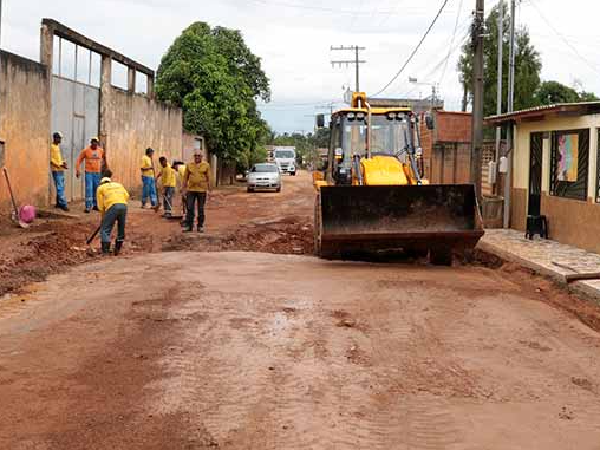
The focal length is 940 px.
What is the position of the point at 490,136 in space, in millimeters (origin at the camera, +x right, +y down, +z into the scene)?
(9597, -4447, 47691)

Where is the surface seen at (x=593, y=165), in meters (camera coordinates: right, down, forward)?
(5.54, -1.11, 17.88)

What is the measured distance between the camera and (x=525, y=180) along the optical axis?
886 inches

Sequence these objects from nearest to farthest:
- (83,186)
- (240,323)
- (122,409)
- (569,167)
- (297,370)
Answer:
(122,409) < (297,370) < (240,323) < (569,167) < (83,186)

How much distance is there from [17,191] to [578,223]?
11888mm

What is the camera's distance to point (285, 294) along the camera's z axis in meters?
11.3

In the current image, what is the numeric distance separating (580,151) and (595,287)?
6.52 m

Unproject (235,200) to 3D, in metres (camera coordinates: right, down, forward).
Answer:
(-2.38, -0.91, 34.84)

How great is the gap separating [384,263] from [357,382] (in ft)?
25.6

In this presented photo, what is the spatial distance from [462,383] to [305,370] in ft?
4.14

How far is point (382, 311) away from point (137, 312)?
8.73 ft

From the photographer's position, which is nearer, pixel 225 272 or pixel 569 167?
pixel 225 272

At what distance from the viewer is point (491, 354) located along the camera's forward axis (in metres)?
8.44

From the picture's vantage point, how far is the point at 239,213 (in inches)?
1086

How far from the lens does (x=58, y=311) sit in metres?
10.1

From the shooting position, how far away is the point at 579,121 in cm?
1879

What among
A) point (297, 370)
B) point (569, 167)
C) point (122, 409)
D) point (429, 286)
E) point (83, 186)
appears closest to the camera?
point (122, 409)

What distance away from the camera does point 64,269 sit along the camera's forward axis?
1403 cm

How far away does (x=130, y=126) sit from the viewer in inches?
1254

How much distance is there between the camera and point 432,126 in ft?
52.4

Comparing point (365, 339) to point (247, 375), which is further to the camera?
point (365, 339)

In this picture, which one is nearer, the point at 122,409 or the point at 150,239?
the point at 122,409

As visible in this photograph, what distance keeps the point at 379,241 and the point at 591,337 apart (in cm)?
507
